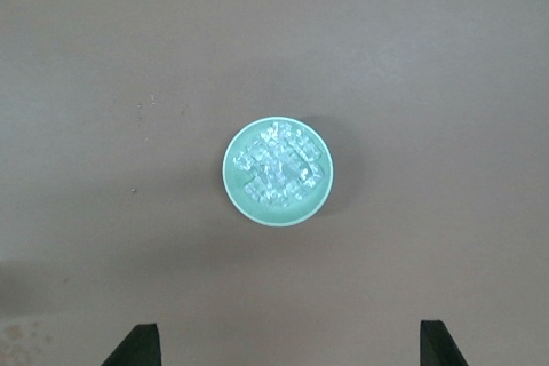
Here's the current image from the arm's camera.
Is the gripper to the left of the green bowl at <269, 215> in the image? no
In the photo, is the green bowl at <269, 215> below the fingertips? no
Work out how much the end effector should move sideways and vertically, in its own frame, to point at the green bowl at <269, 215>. 0.049 metres to the left, 0.046 metres down
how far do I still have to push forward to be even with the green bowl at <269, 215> 0.398 metres
